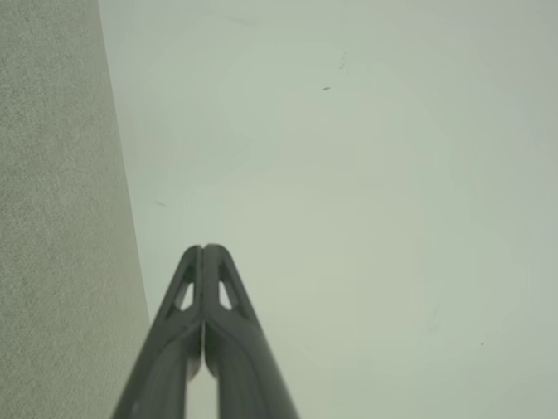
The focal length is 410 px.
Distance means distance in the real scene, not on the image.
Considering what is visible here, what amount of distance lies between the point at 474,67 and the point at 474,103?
0.041 metres

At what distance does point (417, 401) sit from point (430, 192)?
1.212 feet

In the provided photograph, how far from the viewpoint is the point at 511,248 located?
0.620 m

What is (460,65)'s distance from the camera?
529mm

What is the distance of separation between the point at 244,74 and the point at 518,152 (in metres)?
0.358

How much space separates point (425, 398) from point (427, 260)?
0.261 metres

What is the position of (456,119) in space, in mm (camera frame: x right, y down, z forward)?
(214, -108, 552)

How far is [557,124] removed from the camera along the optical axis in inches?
22.08

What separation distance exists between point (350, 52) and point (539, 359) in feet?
1.845

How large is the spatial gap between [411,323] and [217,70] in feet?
1.543

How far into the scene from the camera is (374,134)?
548mm

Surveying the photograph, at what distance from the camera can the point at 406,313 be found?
2.119ft

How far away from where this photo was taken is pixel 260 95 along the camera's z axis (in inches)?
20.48

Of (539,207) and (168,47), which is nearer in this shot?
(168,47)

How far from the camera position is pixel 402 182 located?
1.885 feet

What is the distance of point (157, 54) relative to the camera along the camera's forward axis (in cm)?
51.4

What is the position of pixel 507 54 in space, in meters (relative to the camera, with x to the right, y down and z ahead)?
(0.260, -0.177, 0.528)

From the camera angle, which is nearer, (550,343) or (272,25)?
(272,25)

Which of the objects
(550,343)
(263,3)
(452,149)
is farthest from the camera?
(550,343)

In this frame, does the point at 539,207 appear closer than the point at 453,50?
No

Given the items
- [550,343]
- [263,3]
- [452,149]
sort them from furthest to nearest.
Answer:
[550,343] → [452,149] → [263,3]

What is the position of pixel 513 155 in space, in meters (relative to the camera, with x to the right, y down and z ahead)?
(0.291, -0.066, 0.571)

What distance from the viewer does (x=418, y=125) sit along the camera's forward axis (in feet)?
1.805
